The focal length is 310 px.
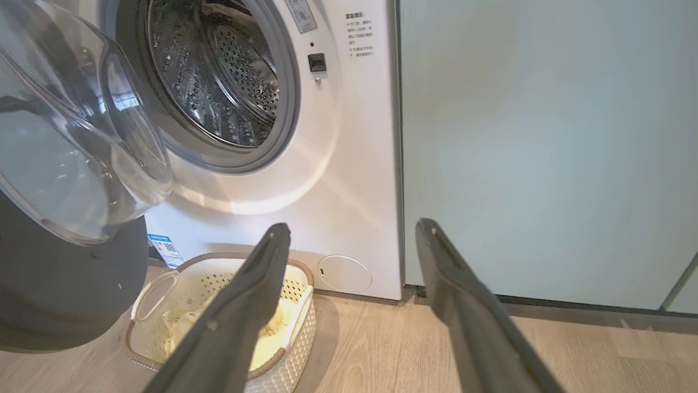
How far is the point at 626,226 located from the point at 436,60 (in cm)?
34.6

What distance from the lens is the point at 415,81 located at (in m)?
0.362

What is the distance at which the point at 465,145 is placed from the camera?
0.394 metres

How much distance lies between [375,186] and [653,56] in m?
0.346

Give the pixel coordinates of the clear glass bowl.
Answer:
(48, 129)

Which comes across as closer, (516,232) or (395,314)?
(516,232)

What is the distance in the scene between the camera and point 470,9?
30.7 centimetres

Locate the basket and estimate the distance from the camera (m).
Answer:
[230,260], 0.619 m

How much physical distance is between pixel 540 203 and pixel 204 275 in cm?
60.8

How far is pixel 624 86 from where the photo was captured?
1.024 feet

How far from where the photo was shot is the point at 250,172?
54.3 centimetres

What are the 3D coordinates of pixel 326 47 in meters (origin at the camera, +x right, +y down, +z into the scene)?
(-0.028, -0.186, 0.380)

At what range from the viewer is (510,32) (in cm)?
31.0

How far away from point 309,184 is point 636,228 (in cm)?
47.4

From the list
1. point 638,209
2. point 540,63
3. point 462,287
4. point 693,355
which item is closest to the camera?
point 462,287

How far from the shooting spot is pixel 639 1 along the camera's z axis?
26.9 cm

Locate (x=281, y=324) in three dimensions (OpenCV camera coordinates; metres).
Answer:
(-0.121, 0.231, 0.558)

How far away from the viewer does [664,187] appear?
36.2 cm

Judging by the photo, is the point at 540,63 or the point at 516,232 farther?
the point at 516,232
